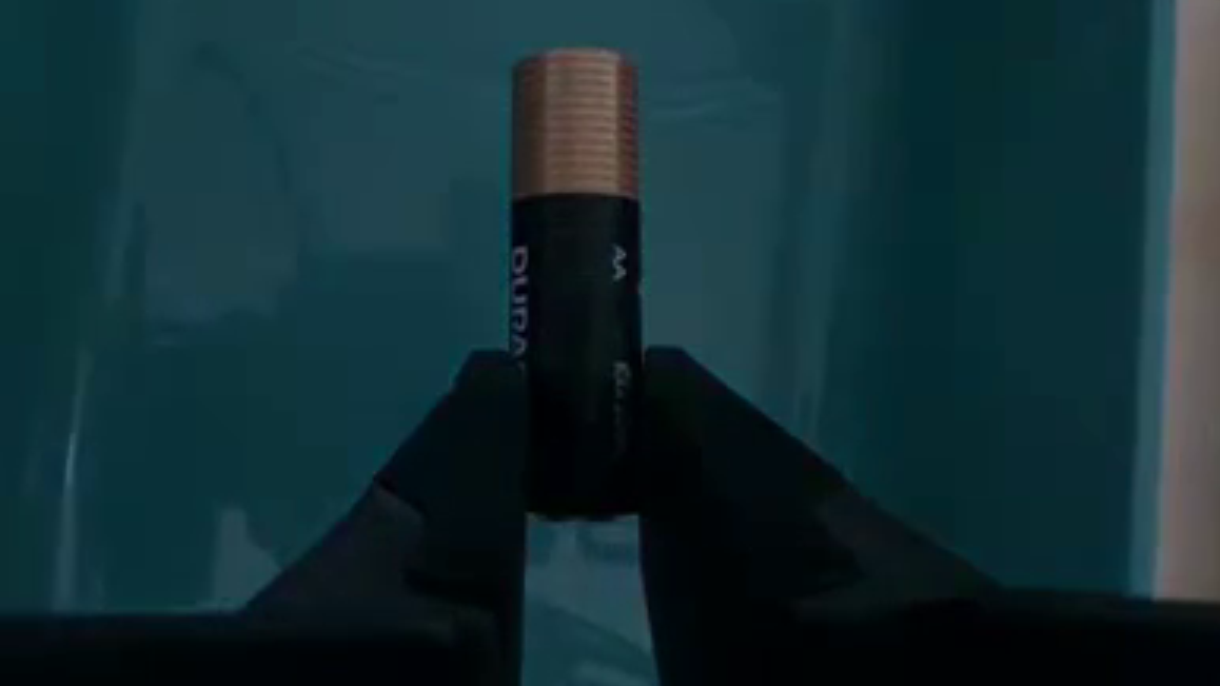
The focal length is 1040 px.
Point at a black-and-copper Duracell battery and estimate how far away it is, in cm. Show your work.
Pixel: (570, 330)
Endpoints: (575, 52), (575, 516)
Apparent size = 516 - 52 = 464 px
Physical size ~ 4.8 cm
Depth = focal length * physical size / apparent size = 1040 * 4.8 / 464 = 10.8 cm
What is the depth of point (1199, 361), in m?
0.17
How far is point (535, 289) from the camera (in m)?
0.10
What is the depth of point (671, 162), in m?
0.16
